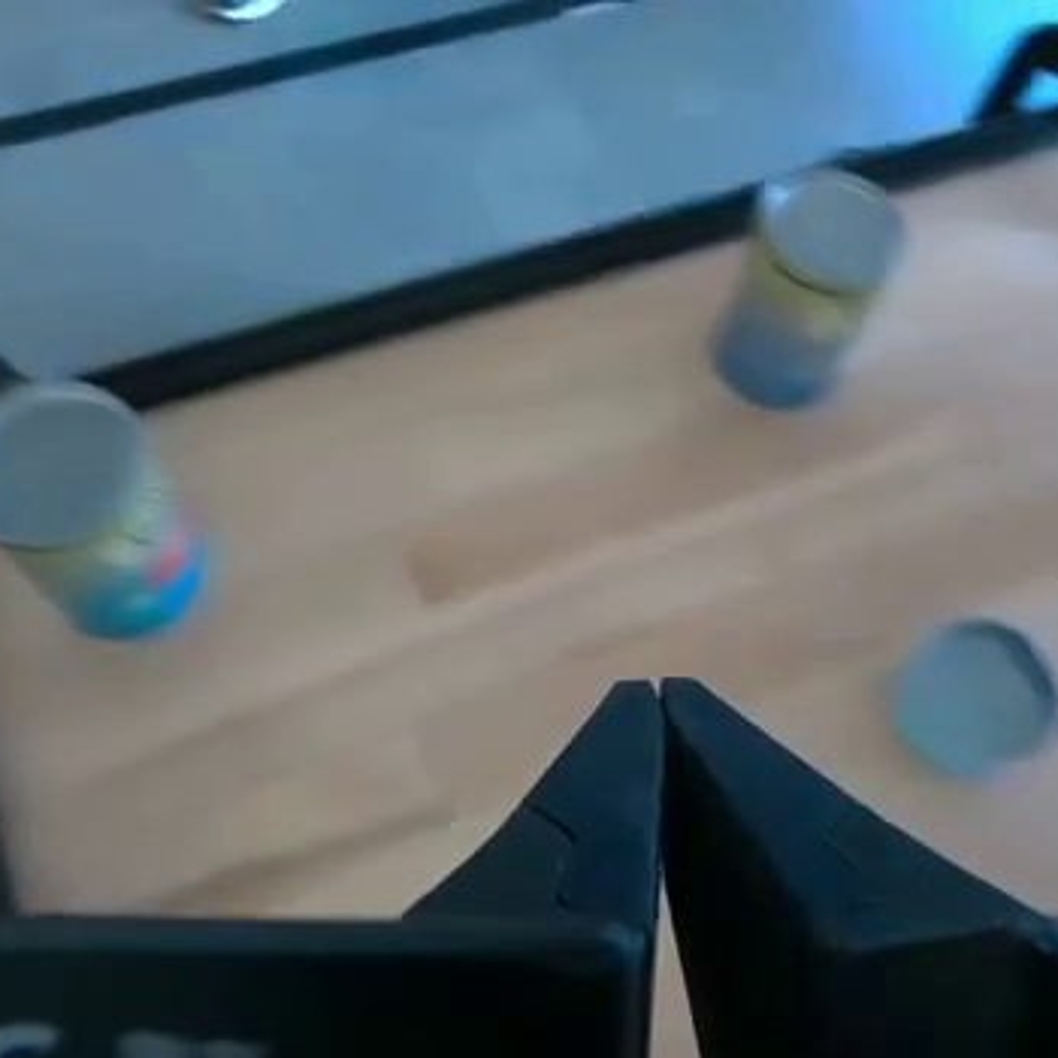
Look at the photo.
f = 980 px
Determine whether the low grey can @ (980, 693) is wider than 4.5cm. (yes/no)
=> yes
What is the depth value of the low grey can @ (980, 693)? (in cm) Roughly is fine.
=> It's 42cm away.
